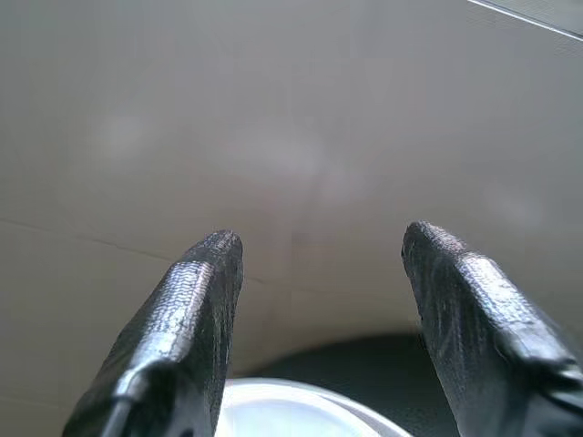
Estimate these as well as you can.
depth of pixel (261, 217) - 29 cm
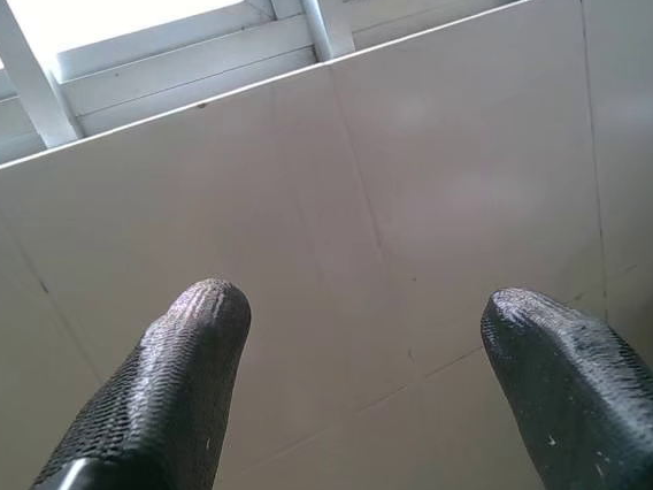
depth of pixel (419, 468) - 40 cm
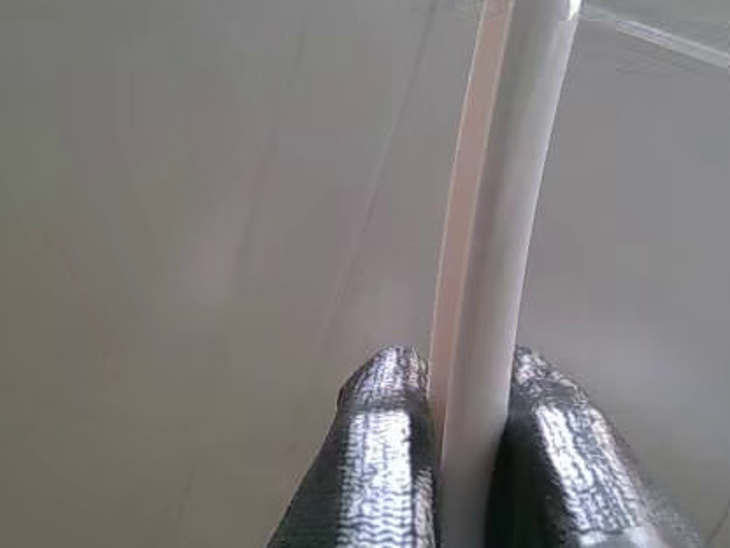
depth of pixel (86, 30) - 29 cm
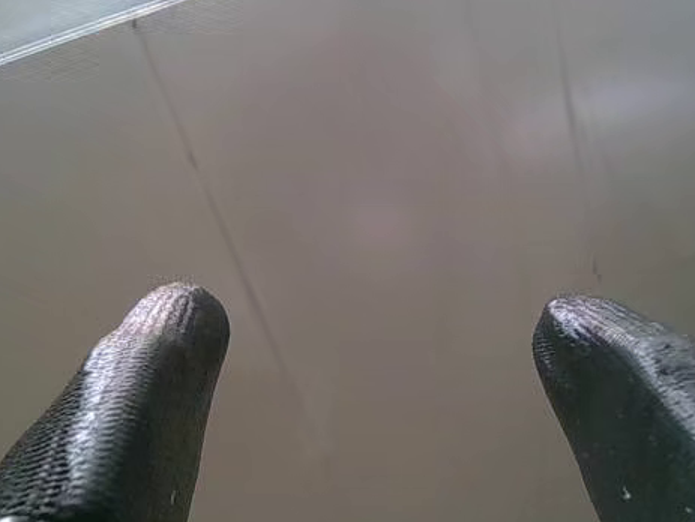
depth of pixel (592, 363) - 8 cm
